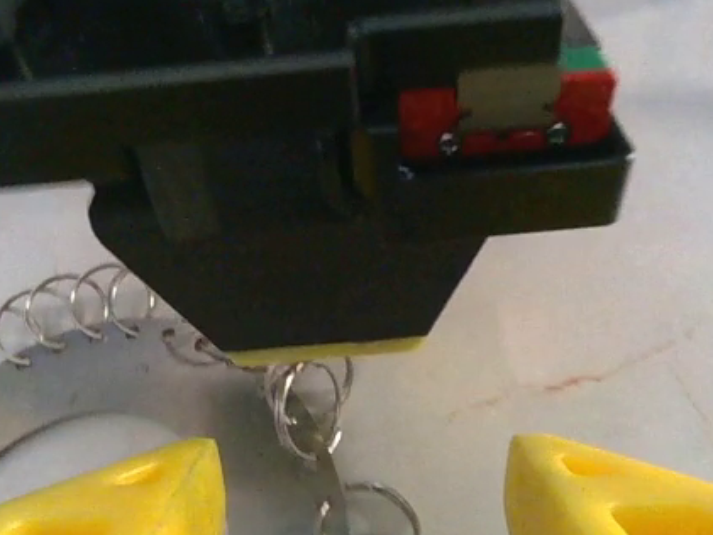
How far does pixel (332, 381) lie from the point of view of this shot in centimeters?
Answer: 17.0 centimetres
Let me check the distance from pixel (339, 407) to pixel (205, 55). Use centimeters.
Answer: 12.0 centimetres
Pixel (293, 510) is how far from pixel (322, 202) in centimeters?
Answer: 11.0 centimetres
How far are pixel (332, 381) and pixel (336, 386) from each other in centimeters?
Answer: 0.2 centimetres
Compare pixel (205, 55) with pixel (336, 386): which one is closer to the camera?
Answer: pixel (205, 55)
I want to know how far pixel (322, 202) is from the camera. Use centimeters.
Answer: 6.5 centimetres
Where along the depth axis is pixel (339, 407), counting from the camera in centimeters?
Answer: 16.6 centimetres
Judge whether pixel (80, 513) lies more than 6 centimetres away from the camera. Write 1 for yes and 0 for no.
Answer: 1
